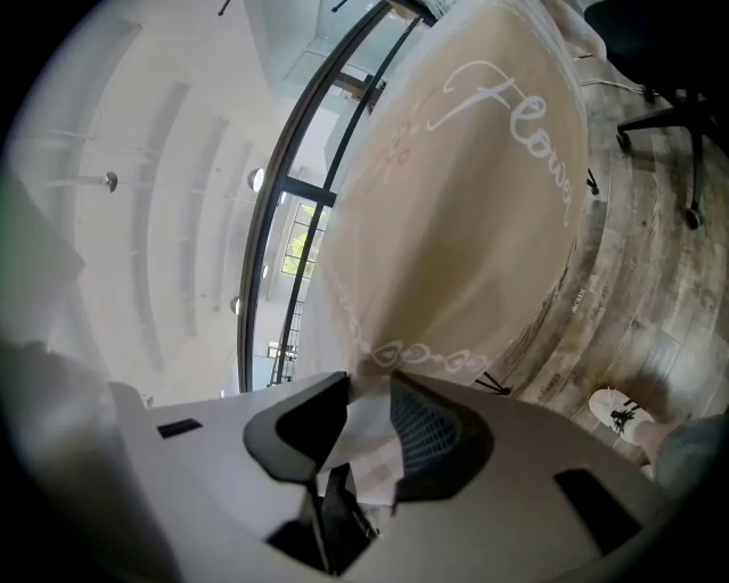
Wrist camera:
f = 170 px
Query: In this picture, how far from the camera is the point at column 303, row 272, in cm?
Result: 73 cm.
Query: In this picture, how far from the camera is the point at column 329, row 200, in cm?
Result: 61 cm.
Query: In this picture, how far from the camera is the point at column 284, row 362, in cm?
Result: 88 cm.
